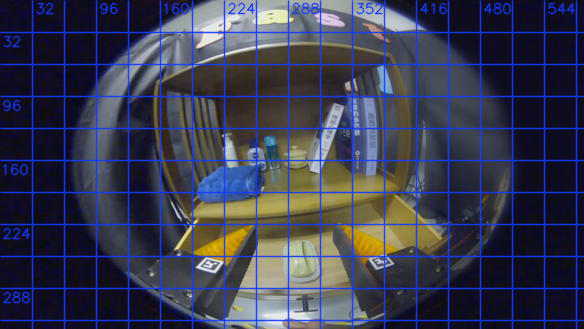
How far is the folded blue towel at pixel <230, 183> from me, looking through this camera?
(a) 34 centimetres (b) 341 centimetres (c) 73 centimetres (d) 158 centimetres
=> a
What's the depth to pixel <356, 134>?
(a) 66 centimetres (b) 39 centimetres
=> b
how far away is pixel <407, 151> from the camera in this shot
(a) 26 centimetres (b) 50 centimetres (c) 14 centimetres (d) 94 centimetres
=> a
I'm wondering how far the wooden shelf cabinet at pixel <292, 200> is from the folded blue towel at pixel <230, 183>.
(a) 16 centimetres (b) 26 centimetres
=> a
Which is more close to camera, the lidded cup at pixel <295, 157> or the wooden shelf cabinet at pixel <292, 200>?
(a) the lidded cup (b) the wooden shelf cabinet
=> b
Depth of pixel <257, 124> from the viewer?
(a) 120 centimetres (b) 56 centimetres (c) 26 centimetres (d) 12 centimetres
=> b
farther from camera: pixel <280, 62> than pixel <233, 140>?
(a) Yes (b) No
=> b
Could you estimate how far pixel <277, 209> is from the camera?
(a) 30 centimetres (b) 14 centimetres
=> a
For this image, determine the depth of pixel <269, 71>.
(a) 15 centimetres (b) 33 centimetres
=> b
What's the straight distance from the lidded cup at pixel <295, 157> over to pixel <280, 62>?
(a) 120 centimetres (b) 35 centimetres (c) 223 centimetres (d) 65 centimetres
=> b
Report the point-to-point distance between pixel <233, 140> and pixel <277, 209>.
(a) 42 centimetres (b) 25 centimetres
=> a
